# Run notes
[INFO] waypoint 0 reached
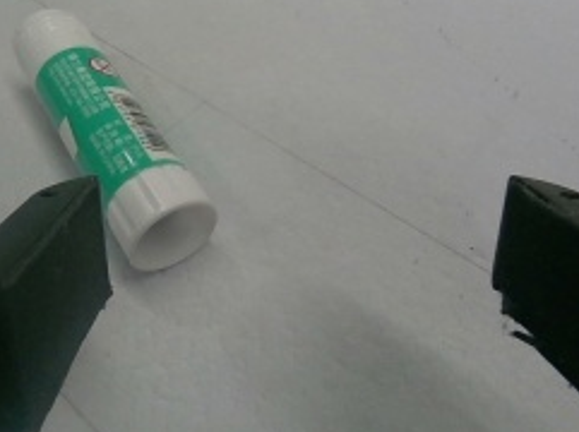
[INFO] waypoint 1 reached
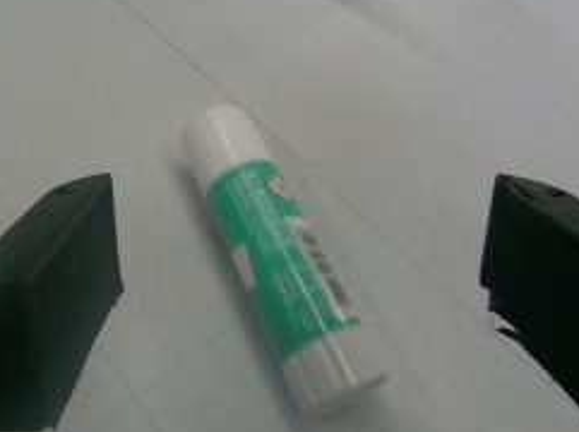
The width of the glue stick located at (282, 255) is 24 mm.
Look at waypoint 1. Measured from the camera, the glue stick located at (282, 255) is 144 mm away.
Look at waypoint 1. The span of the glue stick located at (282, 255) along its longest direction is 96 mm.
